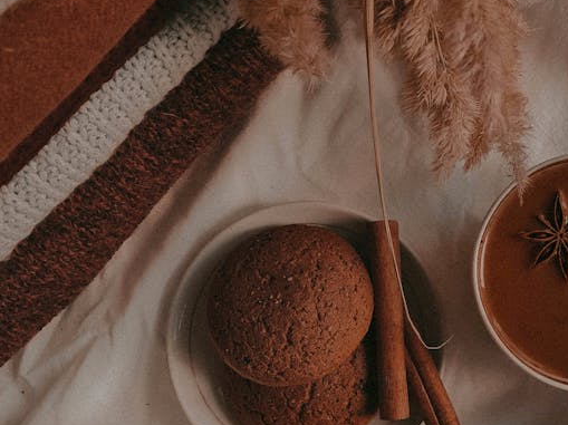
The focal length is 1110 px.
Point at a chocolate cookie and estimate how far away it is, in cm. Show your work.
Location: (289, 305)
Edges: (219, 353), (359, 257)
Size in the image = sqrt((359 - 219)**2 + (353 - 257)**2) = 170 px
Physical size ~ 6.5 cm
Depth = focal length * physical size / size in the image = 1110 * 6.5 / 170 = 42.4 cm
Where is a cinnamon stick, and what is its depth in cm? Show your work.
Location: (390, 324)
Edges: (381, 219), (394, 419)
Size in the image = sqrt((394 - 381)**2 + (419 - 219)**2) = 200 px
Physical size ~ 8.0 cm
Depth = focal length * physical size / size in the image = 1110 * 8.0 / 200 = 44.4 cm
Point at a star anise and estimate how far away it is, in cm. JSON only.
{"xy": [561, 239], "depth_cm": 41.9}
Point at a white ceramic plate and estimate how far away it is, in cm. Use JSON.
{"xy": [209, 367], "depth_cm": 45.4}
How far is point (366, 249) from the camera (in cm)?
45.1
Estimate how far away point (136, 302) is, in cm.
45.9
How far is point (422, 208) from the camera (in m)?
0.460
